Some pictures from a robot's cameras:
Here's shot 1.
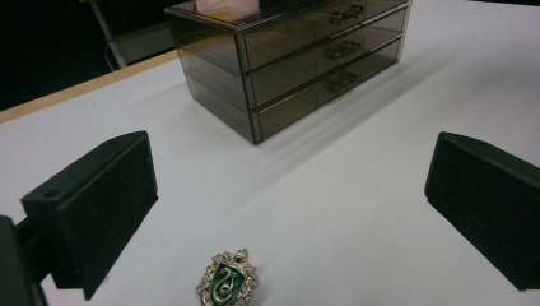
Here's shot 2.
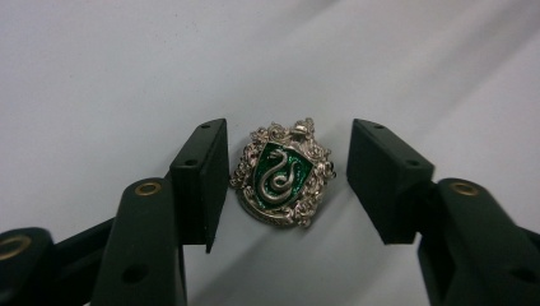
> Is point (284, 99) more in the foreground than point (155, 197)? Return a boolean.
false
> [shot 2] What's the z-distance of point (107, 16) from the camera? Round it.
5 inches
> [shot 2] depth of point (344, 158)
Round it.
4 inches
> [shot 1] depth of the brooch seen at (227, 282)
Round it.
6 inches
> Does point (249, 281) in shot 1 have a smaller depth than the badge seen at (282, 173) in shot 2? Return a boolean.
false
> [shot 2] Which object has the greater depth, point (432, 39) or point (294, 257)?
point (432, 39)
